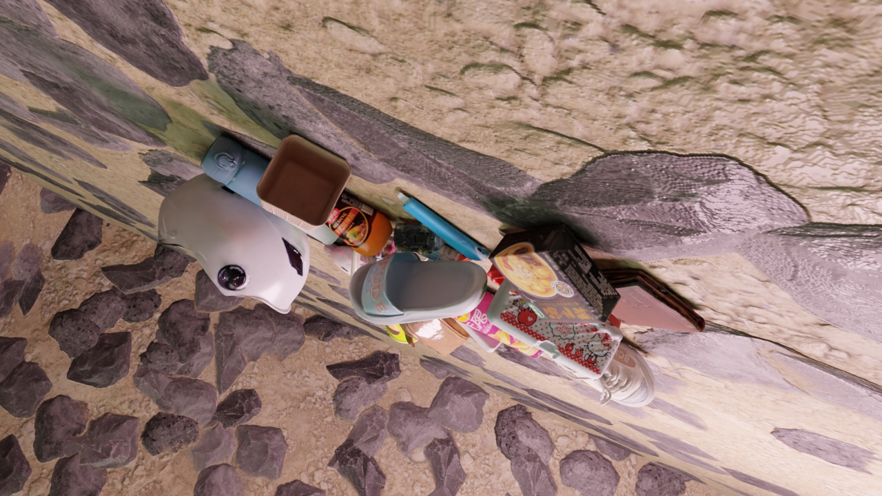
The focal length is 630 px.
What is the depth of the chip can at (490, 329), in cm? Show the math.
Edge pixels: (484, 292), (539, 356)
Physical span across the line of sight ~ 14.3 cm
Span in the image = sqrt((539 - 484)**2 + (356 - 292)**2) = 84 px
Depth = focal length * physical span / span in the image = 630 * 14.3 / 84 = 107.2 cm
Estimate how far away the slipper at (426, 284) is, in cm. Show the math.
Edge pixels: (349, 292), (486, 281)
Physical span across the line of sight ~ 19.8 cm
Span in the image = sqrt((486 - 349)**2 + (292 - 281)**2) = 137 px
Depth = focal length * physical span / span in the image = 630 * 19.8 / 137 = 91.1 cm
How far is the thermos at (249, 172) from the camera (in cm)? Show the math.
Edge pixels: (203, 157), (338, 237)
Physical span across the line of sight ~ 22.8 cm
Span in the image = sqrt((338 - 203)**2 + (237 - 157)**2) = 157 px
Depth = focal length * physical span / span in the image = 630 * 22.8 / 157 = 91.5 cm
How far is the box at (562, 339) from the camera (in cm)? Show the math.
Edge pixels: (497, 291), (612, 359)
Physical span across the line of sight ~ 18.5 cm
Span in the image = sqrt((612 - 497)**2 + (359 - 291)**2) = 134 px
Depth = focal length * physical span / span in the image = 630 * 18.5 / 134 = 87.0 cm
